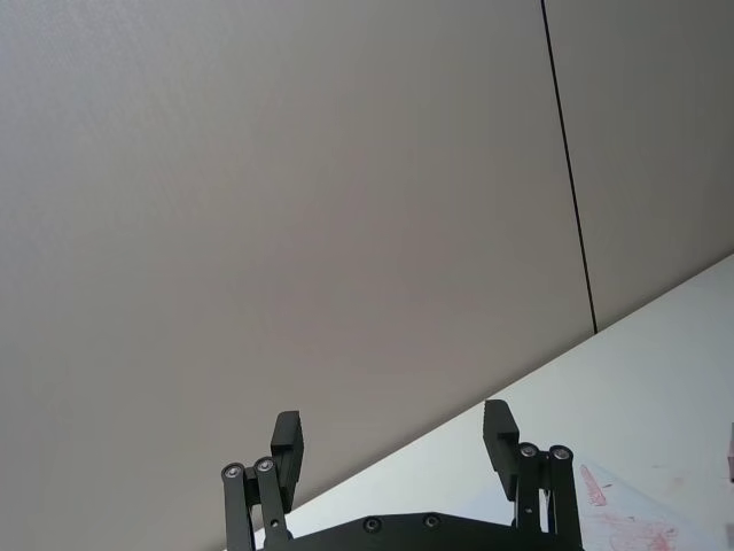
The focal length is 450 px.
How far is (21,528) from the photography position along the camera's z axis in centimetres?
32.5

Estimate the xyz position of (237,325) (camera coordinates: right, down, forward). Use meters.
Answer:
(-0.105, 0.039, 0.371)

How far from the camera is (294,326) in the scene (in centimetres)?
39.3

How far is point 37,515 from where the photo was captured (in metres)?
0.33

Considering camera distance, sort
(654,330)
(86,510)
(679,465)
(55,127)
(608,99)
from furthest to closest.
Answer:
(608,99) → (654,330) → (86,510) → (679,465) → (55,127)

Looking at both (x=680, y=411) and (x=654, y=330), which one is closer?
(x=680, y=411)

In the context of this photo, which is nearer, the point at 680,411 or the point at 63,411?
the point at 63,411

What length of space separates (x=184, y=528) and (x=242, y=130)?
332 millimetres

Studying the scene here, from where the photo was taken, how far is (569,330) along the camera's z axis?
1.830 ft

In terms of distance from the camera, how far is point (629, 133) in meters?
0.55

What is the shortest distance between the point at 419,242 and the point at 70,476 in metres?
0.34

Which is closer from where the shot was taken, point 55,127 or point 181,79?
point 55,127

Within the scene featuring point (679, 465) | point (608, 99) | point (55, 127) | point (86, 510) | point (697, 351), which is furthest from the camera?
point (608, 99)

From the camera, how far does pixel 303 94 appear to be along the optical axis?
14.37 inches

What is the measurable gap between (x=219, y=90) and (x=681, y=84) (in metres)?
0.59

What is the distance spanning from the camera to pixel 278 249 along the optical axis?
1.232 feet

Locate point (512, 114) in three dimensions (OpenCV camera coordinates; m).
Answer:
(0.151, -0.169, 0.464)

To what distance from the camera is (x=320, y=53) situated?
366mm

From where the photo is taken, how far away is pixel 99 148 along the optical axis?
30.8 centimetres

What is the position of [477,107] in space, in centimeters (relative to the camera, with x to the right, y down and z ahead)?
(11.0, -16.8, 44.3)

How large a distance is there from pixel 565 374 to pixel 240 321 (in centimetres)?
30.2

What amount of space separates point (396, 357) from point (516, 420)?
0.12 meters

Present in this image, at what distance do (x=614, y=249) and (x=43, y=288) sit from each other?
1.979 feet
